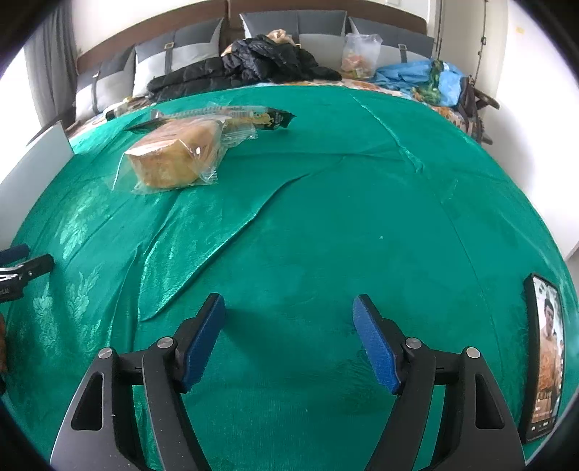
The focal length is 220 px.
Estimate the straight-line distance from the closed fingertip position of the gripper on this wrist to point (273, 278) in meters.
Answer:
0.017

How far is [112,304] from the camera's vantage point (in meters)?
0.116

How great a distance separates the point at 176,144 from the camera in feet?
0.522

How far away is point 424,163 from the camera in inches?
8.62

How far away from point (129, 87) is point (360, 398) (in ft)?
5.390

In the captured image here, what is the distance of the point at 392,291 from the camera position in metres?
0.124

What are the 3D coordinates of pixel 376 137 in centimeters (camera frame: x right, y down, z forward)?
(11.8, -13.6, 25.6)

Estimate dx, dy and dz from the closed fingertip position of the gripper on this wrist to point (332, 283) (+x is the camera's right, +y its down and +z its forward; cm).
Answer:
(2.6, -1.1, 0.0)

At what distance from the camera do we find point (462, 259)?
0.446 feet

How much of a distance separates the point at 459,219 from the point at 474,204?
4.9 cm

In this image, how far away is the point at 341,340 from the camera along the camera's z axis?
0.108 metres

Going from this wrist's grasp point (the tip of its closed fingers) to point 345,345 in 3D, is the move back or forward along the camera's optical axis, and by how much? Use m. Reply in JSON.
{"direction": "back", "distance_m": 0.023}

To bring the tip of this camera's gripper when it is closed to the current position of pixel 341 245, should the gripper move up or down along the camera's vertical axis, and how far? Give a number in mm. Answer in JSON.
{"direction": "up", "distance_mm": 33}

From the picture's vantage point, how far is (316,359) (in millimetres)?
102

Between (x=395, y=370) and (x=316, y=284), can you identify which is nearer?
(x=395, y=370)

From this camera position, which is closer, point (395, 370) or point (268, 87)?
point (395, 370)

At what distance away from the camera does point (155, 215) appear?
0.168 metres

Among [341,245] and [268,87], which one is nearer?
[341,245]

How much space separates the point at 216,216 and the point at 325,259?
88mm

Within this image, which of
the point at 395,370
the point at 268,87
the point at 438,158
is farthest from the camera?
the point at 268,87

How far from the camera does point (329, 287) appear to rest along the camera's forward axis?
0.128 m

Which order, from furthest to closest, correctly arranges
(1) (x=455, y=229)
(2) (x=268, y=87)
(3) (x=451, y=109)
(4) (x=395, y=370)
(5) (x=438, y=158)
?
1. (3) (x=451, y=109)
2. (2) (x=268, y=87)
3. (5) (x=438, y=158)
4. (1) (x=455, y=229)
5. (4) (x=395, y=370)

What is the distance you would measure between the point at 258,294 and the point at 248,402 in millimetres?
62

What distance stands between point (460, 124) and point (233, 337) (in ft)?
3.903

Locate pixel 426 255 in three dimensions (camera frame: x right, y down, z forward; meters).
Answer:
(0.101, 0.011, 0.139)

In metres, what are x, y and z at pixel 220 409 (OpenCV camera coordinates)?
(-0.033, 0.084, 0.084)

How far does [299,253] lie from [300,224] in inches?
0.98
